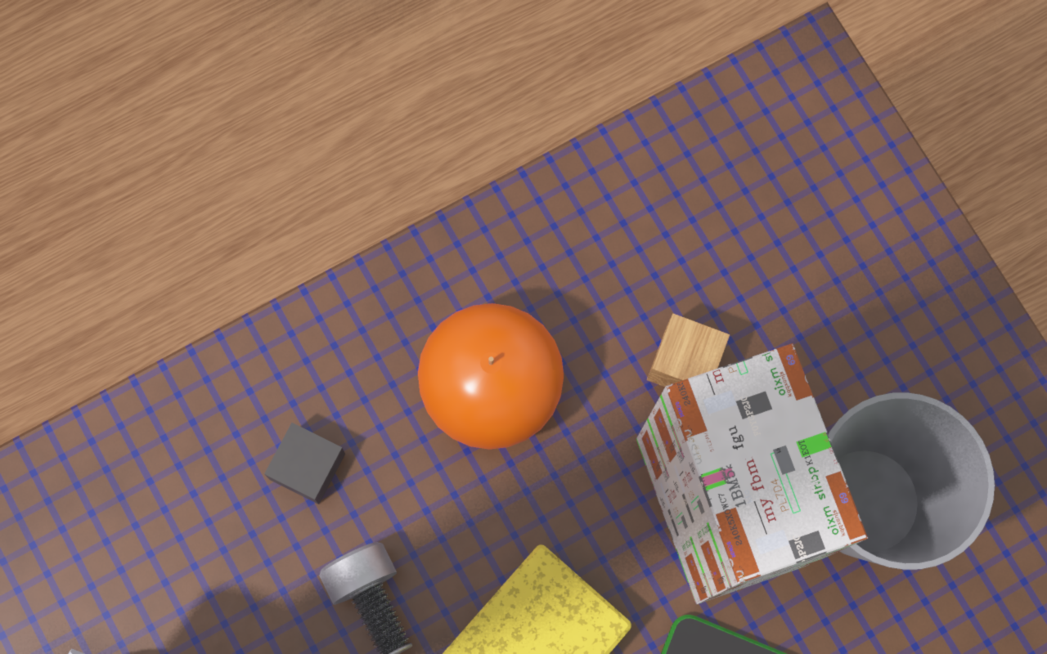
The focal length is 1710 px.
**Question:** camera to the box located at (x=747, y=474) distance pls
[inches]
**Answer:** 31.3 inches

**Question:** Estimate depth: the block located at (x=305, y=463). [inches]
**Answer:** 36.7 inches

**Question:** Which is nearer in depth, the spot at pixel (x=22, y=356) or the bolt located at (x=366, y=593)?
**Answer:** the bolt located at (x=366, y=593)

**Question:** How far does the spot at pixel (x=539, y=347) lie from the point of view of this shot (inches)?
**Answer:** 35.8 inches

**Question:** In three-dimensional space, how far apart are the cube located at (x=686, y=351) and the bolt located at (x=366, y=593) (inches)?
**Answer:** 8.6 inches

**Question:** From where this photo was taken, how far away is the cube located at (x=686, y=351) (inches)?
**Answer:** 37.0 inches

